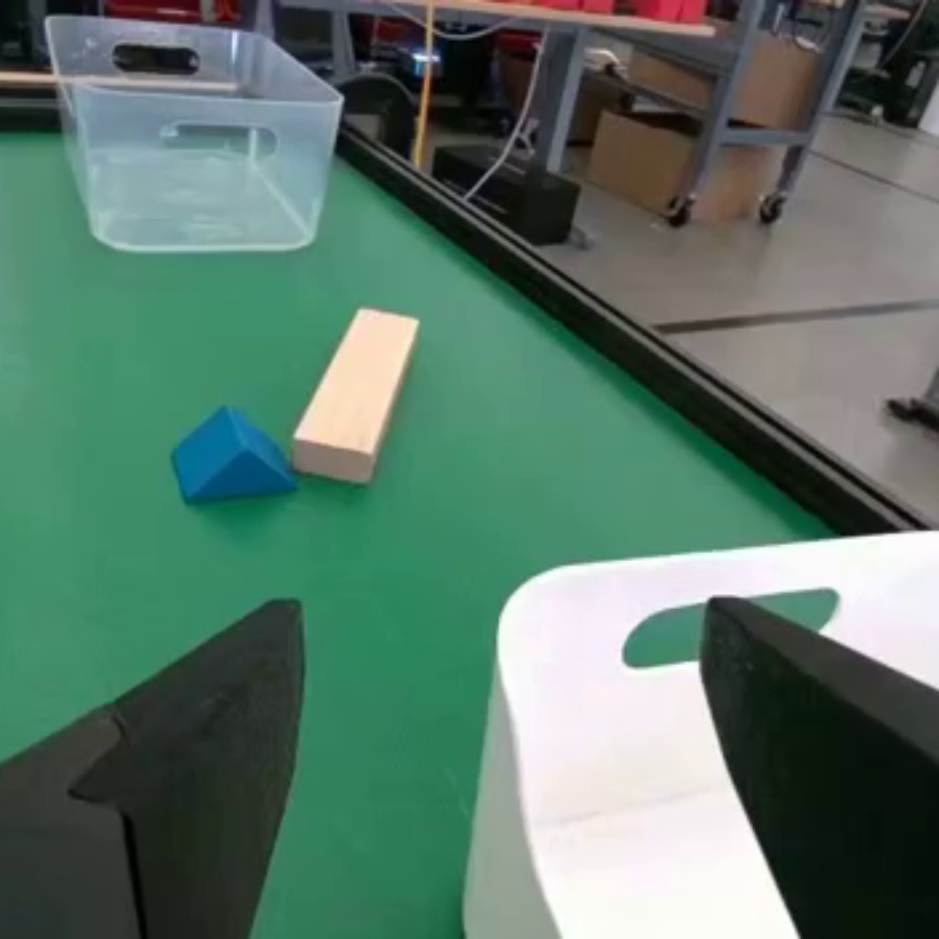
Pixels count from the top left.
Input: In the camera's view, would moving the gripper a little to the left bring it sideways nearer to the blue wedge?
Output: yes
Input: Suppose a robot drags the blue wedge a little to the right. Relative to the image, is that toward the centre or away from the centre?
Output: toward the centre
